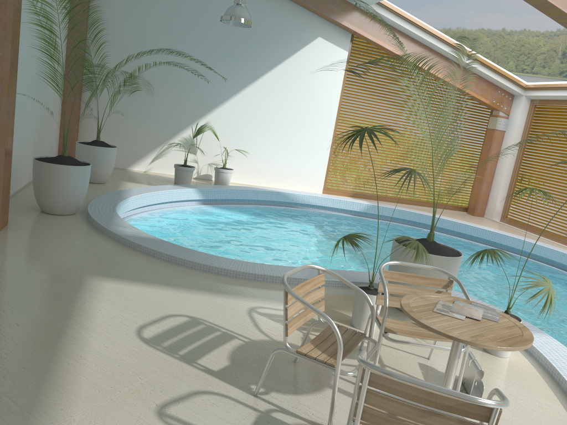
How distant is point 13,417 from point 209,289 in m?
2.19

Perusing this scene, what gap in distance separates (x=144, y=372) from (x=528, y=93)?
11.4 metres

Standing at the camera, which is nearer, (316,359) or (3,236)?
(316,359)

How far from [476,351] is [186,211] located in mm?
5740

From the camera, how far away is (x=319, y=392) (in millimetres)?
3056

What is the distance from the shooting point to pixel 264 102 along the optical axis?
10.7 metres

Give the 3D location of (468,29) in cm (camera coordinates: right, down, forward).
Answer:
(632, -627, 1677)

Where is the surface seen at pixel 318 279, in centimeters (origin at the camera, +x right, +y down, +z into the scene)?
(22, 43, 314)

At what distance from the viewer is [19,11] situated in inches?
191

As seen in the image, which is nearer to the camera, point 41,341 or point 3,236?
point 41,341

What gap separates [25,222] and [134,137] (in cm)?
502

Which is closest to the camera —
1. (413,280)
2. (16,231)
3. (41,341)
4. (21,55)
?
(41,341)

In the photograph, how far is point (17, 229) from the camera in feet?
17.1

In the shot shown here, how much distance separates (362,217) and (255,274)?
646 centimetres

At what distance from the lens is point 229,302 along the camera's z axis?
4.22m

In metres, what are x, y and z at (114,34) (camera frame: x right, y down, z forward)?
(-3.33, -3.51, 9.69)

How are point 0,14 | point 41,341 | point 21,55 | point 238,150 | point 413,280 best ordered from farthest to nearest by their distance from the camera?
1. point 238,150
2. point 21,55
3. point 0,14
4. point 413,280
5. point 41,341

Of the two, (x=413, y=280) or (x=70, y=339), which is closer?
(x=70, y=339)

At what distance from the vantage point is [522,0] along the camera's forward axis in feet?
52.5

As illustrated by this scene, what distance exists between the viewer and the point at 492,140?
39.4 feet

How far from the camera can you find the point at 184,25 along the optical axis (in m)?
9.96

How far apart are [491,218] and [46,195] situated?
10196mm

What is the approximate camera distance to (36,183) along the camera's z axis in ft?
19.2
